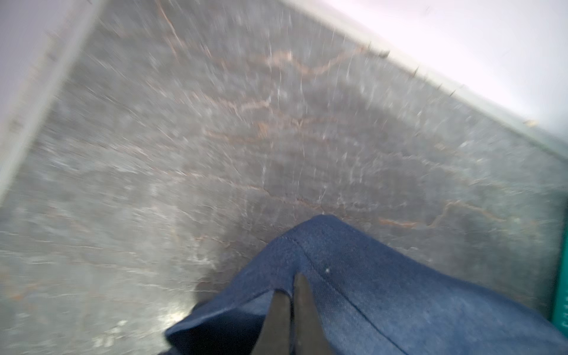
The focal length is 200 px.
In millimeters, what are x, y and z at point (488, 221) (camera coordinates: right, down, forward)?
(287, 61, 283)

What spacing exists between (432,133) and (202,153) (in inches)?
12.09

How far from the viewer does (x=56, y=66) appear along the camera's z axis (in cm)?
22.3

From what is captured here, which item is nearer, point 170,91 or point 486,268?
point 170,91

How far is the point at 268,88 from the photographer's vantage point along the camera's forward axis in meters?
0.25

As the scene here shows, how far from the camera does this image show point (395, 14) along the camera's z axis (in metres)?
0.25

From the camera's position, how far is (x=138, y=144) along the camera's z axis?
0.751 feet

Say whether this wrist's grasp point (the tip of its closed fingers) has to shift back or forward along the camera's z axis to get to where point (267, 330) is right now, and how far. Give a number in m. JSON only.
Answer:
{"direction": "back", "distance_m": 0.031}

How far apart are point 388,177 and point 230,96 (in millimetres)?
225

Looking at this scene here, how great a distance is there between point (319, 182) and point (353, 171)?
47 millimetres

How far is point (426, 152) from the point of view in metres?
0.28

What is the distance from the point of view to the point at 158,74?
0.772 feet

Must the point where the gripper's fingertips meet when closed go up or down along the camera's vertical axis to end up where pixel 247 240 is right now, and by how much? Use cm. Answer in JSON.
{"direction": "down", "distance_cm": 2.2}

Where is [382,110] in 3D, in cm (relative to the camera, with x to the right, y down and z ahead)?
(12.9, -8.2, 27.0)

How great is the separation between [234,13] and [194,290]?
318 millimetres

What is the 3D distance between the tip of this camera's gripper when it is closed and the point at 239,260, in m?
0.16

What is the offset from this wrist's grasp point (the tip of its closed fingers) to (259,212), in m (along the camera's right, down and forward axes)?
(-0.033, -0.009, 0.148)

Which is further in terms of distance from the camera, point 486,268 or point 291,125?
point 486,268

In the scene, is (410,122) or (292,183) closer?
(292,183)

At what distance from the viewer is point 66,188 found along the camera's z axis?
0.22 m

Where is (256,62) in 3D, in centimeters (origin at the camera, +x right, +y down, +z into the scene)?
(-3.9, -13.2, 25.1)

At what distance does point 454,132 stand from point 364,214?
6.83 inches

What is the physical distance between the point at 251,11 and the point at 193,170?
0.20 meters

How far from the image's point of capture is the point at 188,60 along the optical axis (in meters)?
0.24

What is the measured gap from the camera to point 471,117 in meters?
0.29
